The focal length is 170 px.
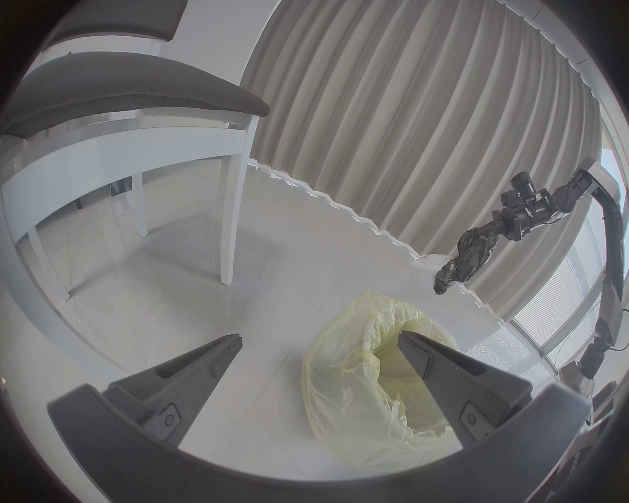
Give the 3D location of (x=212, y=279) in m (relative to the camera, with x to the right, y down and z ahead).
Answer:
(-0.296, 0.078, 0.445)

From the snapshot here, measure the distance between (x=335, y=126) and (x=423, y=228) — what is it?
40.80 inches

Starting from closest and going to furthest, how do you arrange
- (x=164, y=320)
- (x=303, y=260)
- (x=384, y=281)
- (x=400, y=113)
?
(x=164, y=320), (x=303, y=260), (x=384, y=281), (x=400, y=113)

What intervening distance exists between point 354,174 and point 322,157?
29.9 centimetres

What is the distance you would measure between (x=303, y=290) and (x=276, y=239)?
0.275m

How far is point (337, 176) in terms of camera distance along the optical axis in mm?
1294

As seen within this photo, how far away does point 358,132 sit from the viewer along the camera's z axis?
3.556 ft

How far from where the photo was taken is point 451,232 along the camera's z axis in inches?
42.79

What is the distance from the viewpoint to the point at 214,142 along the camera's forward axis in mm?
173

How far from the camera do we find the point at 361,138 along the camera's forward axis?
3.520 feet

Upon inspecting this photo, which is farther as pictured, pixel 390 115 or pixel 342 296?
pixel 390 115

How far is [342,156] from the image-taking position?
4.017 feet

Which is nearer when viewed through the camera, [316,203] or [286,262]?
[286,262]

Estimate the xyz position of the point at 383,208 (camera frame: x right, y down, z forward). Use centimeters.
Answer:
(53.1, -34.0, 123.0)

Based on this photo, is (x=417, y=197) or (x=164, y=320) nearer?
(x=164, y=320)

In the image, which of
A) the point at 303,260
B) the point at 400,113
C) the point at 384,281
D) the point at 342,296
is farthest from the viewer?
the point at 400,113

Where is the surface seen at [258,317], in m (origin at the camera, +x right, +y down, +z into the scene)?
(-0.146, 0.172, 0.417)

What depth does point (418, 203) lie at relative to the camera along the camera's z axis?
1.089m

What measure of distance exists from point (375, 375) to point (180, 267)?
545 mm

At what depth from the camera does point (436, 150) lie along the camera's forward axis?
0.910 meters

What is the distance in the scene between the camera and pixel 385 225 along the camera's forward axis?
127.3 cm

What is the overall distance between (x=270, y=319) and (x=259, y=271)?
177mm

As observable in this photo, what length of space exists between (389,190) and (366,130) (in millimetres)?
479
